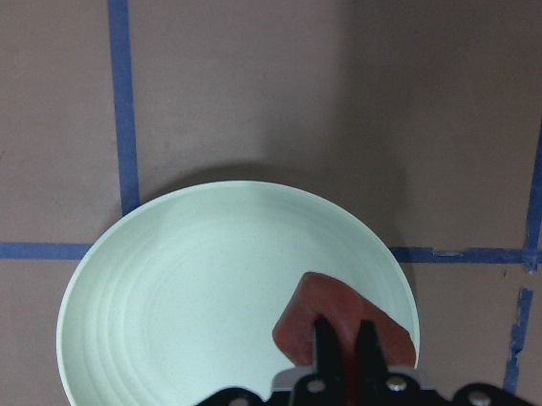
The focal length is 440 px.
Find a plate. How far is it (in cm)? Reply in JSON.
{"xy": [175, 300], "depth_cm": 25.9}
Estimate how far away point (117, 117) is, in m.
0.239
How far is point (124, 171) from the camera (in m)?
0.246
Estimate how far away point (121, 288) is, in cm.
24.9
